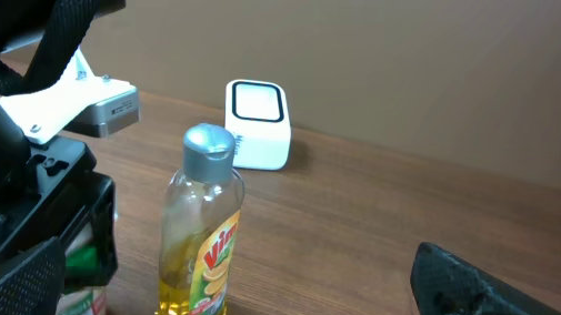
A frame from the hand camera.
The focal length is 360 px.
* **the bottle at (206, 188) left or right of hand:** left
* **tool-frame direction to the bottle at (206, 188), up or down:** down
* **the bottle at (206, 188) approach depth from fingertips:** 104 mm
